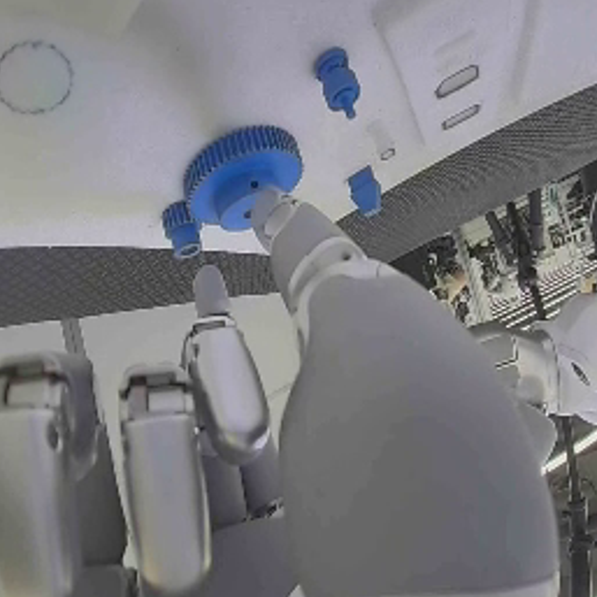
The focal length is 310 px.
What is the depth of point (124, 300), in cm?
29.1
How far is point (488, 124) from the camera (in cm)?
19.2
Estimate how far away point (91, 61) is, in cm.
6.9
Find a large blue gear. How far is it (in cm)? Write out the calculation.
Pixel: (224, 180)
Edges: (194, 217), (287, 133)
Span in pixels = √((287 − 194)² + (217 − 133)²) = 125 px
Physical span ≈ 5.8 cm
Depth = focal length × physical span / span in pixels = 310 × 5.8 / 125 = 14.4 cm
